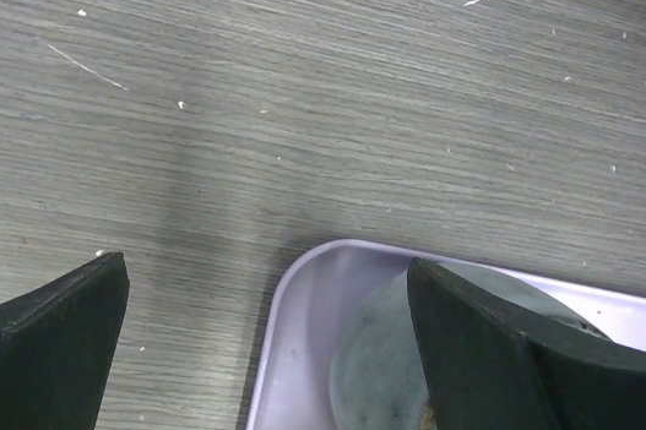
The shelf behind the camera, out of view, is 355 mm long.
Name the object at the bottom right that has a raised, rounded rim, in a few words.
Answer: A pale purple tray or bin
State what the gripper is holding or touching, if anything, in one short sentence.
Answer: The gripper doesn't appear to be holding anything, as its two dark fingers are wide apart.
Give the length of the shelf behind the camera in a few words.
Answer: 355 mm
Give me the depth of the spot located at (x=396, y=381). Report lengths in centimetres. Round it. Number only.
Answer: 14
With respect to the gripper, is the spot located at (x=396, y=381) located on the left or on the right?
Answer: right
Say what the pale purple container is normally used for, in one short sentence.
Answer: It is normally used for holding or carrying smaller items.
